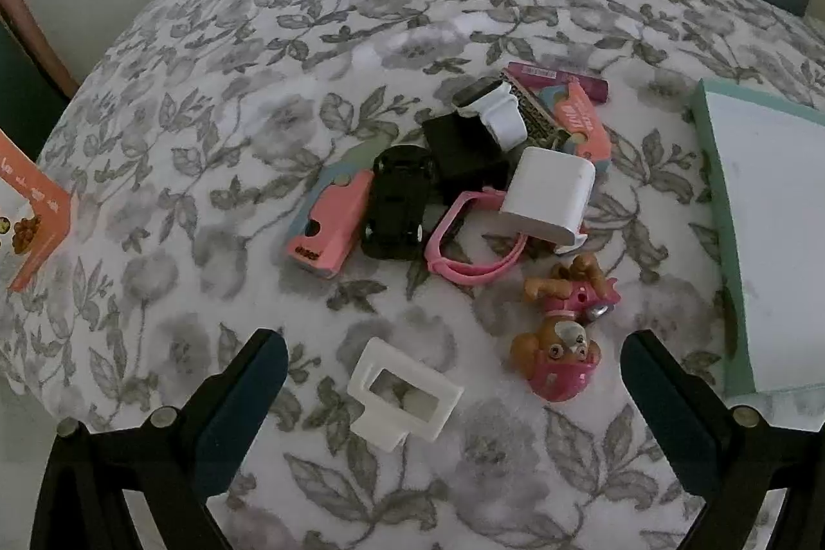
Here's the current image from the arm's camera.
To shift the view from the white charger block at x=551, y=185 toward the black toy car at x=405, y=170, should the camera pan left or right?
left
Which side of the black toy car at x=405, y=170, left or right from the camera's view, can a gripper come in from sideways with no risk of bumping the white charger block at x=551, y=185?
left
